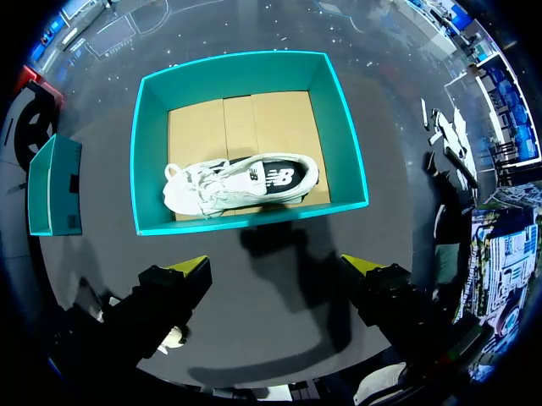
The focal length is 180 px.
> how wide the white sneaker at (x=209, y=188) is?
About 2.8 in, judging by the image.
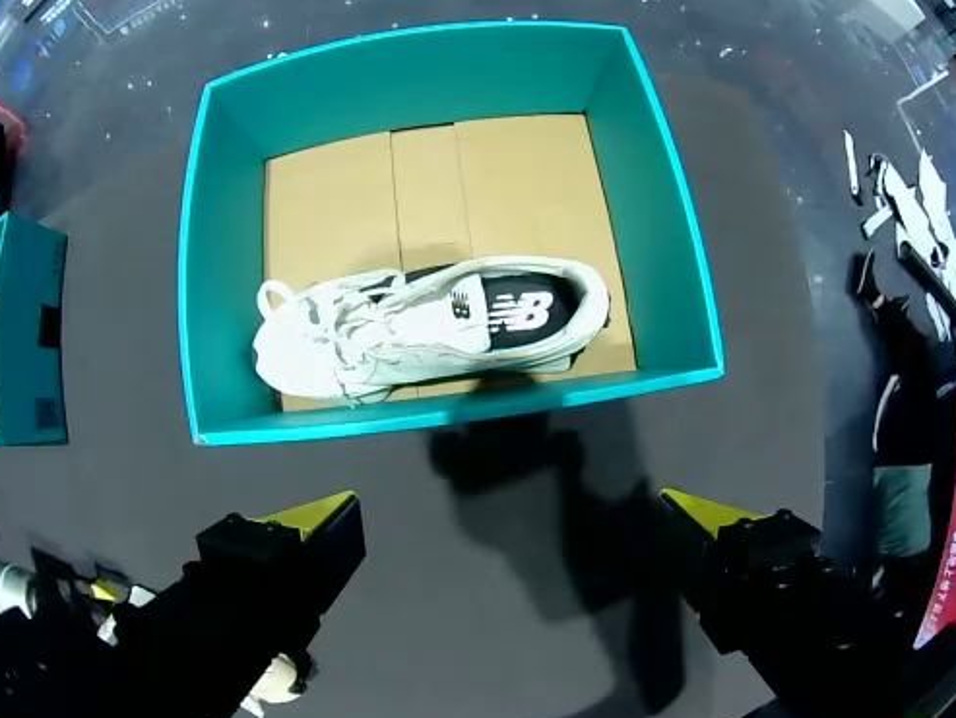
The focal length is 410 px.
> how wide the shoe at (x=359, y=336) is?
About 2.9 in, judging by the image.
